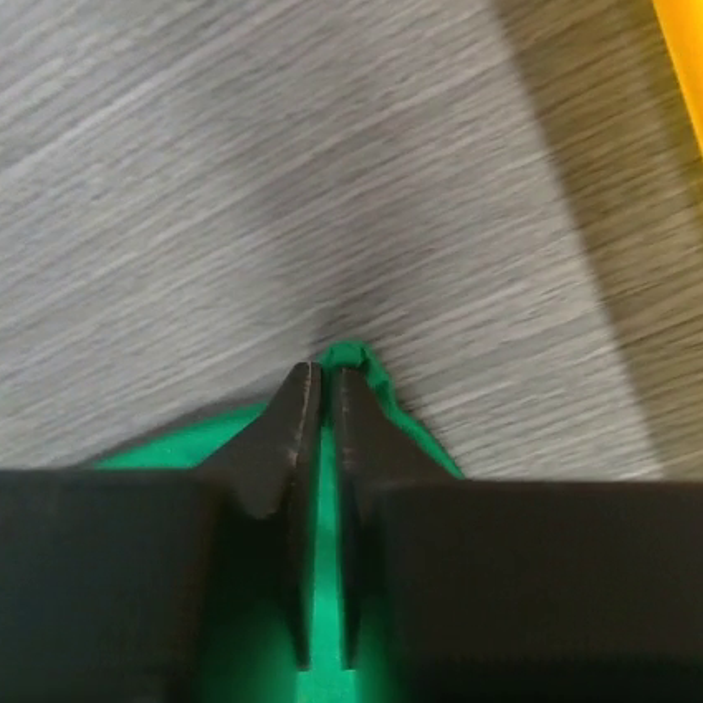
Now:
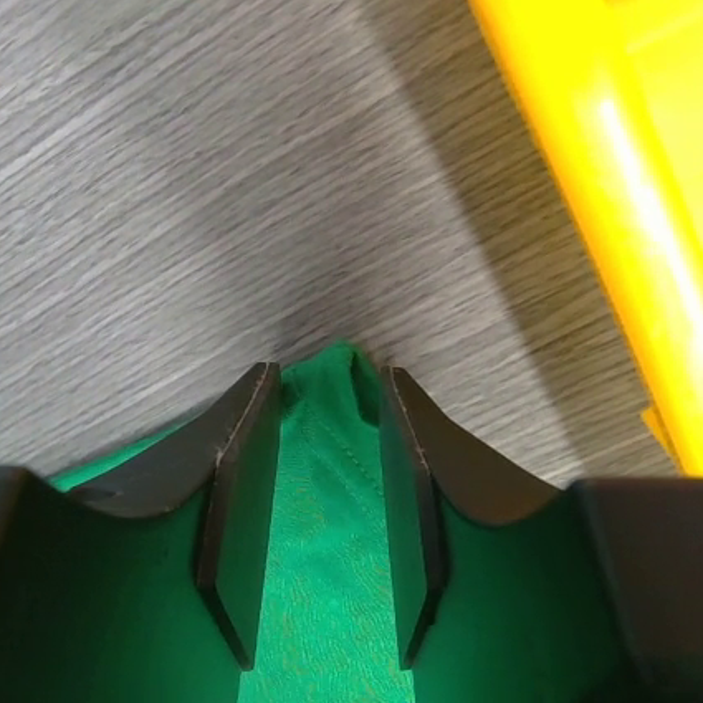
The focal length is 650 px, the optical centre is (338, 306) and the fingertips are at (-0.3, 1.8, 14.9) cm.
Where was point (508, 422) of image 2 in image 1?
[587, 419]
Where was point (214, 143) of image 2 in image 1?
[306, 105]
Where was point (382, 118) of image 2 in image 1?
[488, 89]
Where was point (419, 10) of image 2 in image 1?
out of view
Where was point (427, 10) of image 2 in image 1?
out of view
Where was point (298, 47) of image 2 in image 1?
[405, 8]
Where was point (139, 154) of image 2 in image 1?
[227, 113]
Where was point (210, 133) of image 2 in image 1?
[303, 94]
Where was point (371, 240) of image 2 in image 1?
[462, 218]
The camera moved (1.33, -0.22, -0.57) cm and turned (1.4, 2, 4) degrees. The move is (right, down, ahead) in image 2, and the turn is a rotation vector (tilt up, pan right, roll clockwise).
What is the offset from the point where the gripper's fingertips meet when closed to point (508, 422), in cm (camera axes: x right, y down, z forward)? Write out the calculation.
Same point in image 1: (587, 419)
Lens distortion: small
Corrected for the turn = (587, 419) rotated by (-1.4, -2, -4) degrees = (570, 417)
Parallax in x = 570 - 508 = 62 px
Pixels from centre = 570 - 338 = 232 px
Depth = (focal length · move right - pixels from centre · move ahead) / parallax = (650 · 1.33 - 232 · (-0.57)) / 62 = (864.5 - (-132.24)) / 62 = 996.74 / 62 = 16.1 cm
Right of the camera = (x - centre x) · depth / focal length = (508 - 338) · 16.1 / 650 = 4.2 cm
Down from the camera = (y - centre y) · depth / focal length = (422 - 306) · 16.1 / 650 = 2.9 cm
From the fingertips = (right, down, depth) - fingertips = (4.2, 2.9, 16.1) - (-0.3, 1.8, 14.9) = (4.5, 1.1, 1.2) cm
Is that point where the fingertips would close? maybe
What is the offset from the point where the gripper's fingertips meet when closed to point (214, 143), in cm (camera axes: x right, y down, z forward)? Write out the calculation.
Same point in image 1: (306, 105)
Lens distortion: small
Corrected for the turn = (306, 105) rotated by (-1.4, -2, -4) degrees = (270, 125)
Parallax in x = 270 - 214 = 56 px
Pixels from centre = 270 - 338 = -68 px
Depth = (focal length · move right - pixels from centre · move ahead) / parallax = (650 · 1.33 - (-68) · (-0.57)) / 56 = (864.5 - 38.76) / 56 = 825.74 / 56 = 14.7 cm
Right of the camera = (x - centre x) · depth / focal length = (214 - 338) · 14.7 / 650 = -2.8 cm
Down from the camera = (y - centre y) · depth / focal length = (143 - 306) · 14.7 / 650 = -3.7 cm
From the fingertips = (right, down, depth) - fingertips = (-2.8, -3.7, 14.7) - (-0.3, 1.8, 14.9) = (-2.5, -5.5, -0.2) cm
Is that point where the fingertips would close? no
